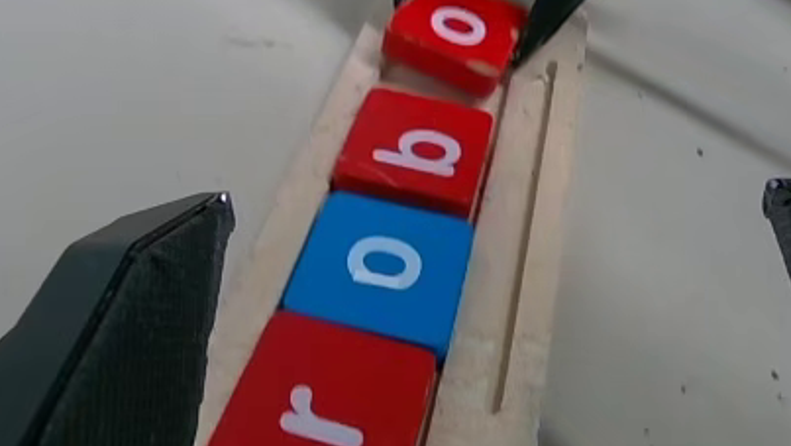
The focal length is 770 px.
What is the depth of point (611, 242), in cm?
17.4
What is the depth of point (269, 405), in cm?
12.6
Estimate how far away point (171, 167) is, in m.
0.174
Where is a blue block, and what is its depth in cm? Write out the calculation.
Location: (383, 268)
Edge pixels: (306, 240), (459, 294)
Size in pixels = sqrt((459 - 306)^2 + (294 - 240)^2) = 162 px
Actual size ≈ 3.2 cm
Depth = focal length * actual size / size in pixels = 770 * 3.2 / 162 = 15.2 cm
